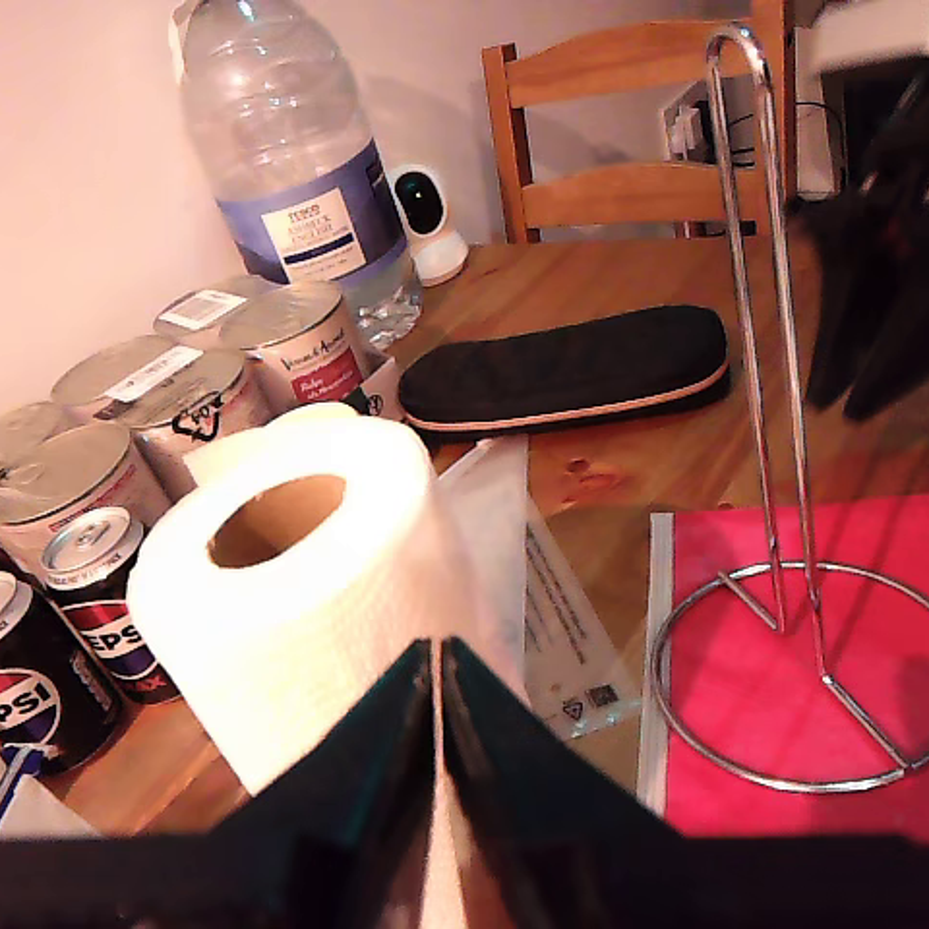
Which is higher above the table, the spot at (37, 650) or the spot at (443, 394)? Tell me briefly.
Of the spot at (37, 650) and the spot at (443, 394), the spot at (37, 650) is higher.
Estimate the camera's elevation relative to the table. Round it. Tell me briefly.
The camera is 14 inches above the table.
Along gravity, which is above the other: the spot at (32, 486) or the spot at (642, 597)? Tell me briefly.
Of the spot at (32, 486) and the spot at (642, 597), the spot at (32, 486) is higher.
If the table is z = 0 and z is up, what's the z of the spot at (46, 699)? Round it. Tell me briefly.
Relative to the table, the height of the spot at (46, 699) is 2 inches.
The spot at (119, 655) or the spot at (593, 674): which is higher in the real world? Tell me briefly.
Of the spot at (119, 655) and the spot at (593, 674), the spot at (119, 655) is higher.
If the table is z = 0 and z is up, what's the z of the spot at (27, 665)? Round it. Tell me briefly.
The spot at (27, 665) is 3 inches above the table.
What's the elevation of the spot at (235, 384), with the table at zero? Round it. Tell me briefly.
Measured up from the table, the spot at (235, 384) is at 4 inches.
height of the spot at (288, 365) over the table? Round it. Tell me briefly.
Relative to the table, the height of the spot at (288, 365) is 4 inches.
